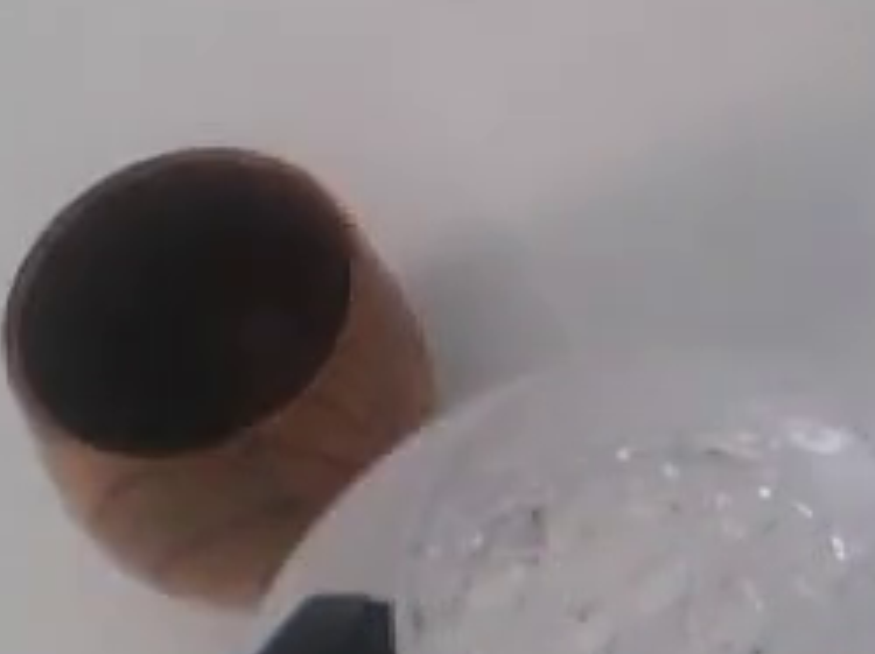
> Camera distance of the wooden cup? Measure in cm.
Approx. 34.8 centimeters.
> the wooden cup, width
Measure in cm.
Approx. 7.2 centimeters.
